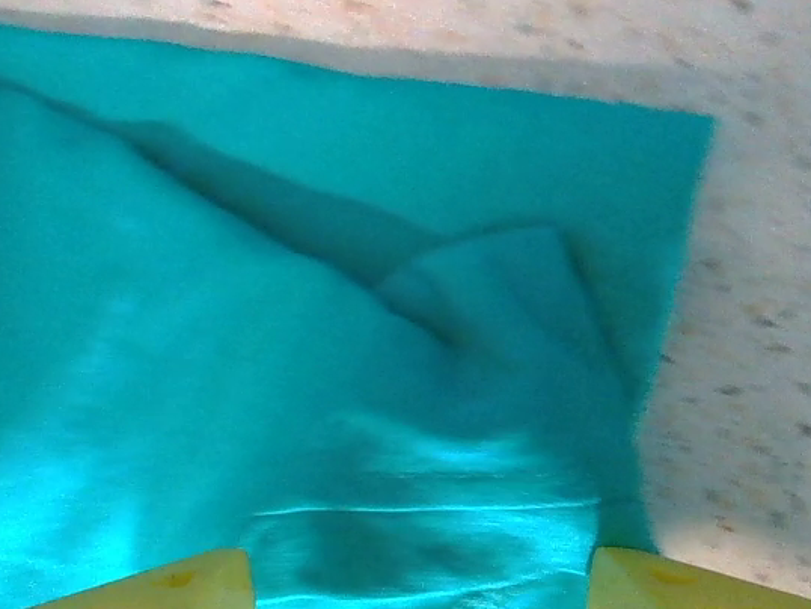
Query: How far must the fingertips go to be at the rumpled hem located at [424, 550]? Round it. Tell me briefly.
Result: Around 1 centimeter to the rumpled hem located at [424, 550].
